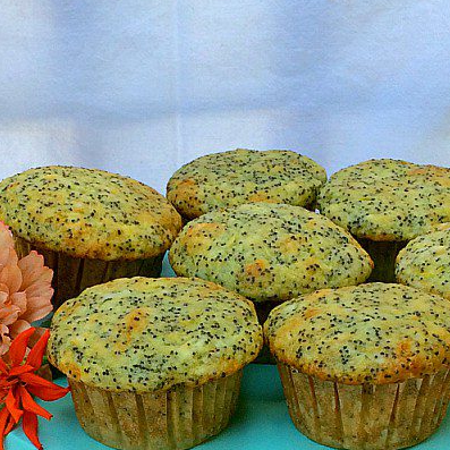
At what distance from the camera does the muffin paper liner at (368,410) appear? Measure in inches.
Estimated at 22.5in.
